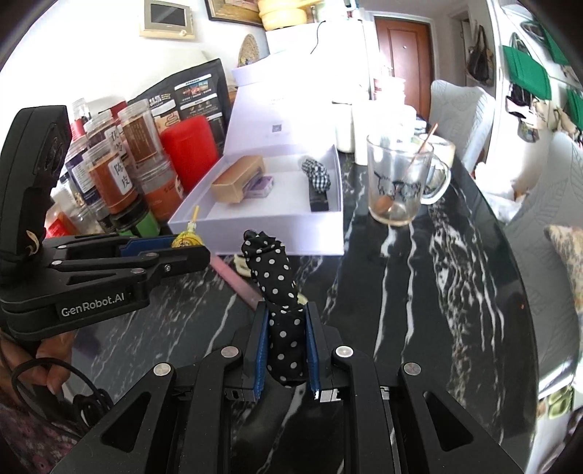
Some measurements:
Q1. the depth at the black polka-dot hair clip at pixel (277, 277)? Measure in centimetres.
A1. approx. 12.2 centimetres

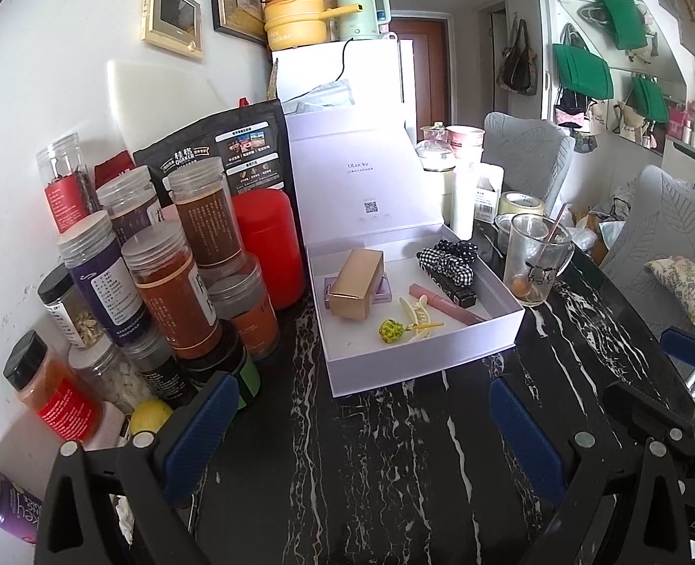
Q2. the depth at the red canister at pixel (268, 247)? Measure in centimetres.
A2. approx. 36.1 centimetres

